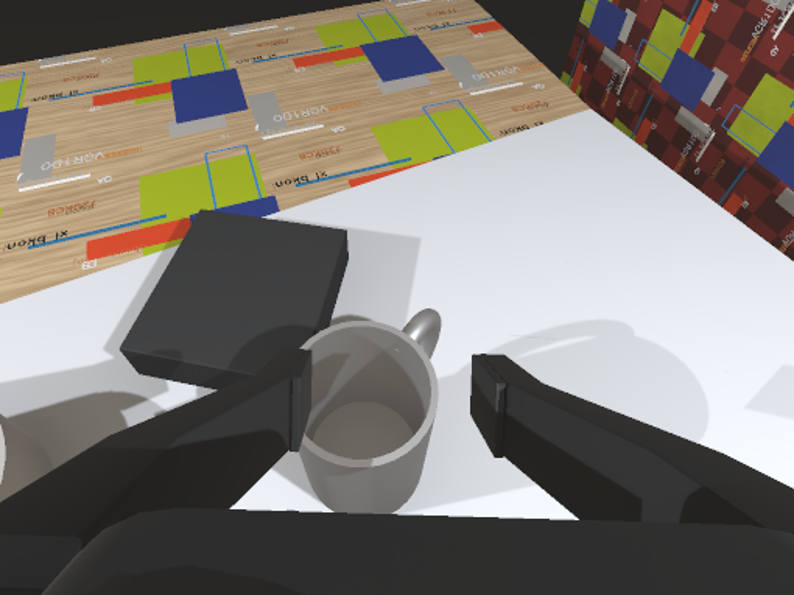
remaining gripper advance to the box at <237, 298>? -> 14.1cm
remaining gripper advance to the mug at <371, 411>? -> 12.1cm
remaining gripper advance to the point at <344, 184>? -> 26.0cm
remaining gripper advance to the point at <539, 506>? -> 9.0cm
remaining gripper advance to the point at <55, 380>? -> 14.2cm
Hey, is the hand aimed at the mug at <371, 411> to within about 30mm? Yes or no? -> No
